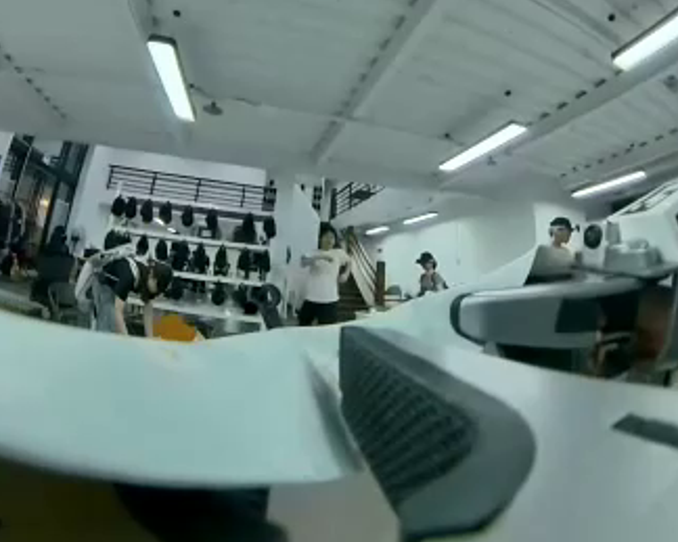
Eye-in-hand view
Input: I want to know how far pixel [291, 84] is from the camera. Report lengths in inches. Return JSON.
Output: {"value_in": 100.3}
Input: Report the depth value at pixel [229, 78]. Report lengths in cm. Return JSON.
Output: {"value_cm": 244.8}
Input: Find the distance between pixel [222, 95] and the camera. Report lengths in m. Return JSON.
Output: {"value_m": 2.740}
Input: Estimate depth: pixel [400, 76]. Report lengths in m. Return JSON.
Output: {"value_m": 2.353}
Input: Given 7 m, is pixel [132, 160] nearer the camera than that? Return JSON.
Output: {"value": true}
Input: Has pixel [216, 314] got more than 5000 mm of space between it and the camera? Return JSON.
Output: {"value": false}
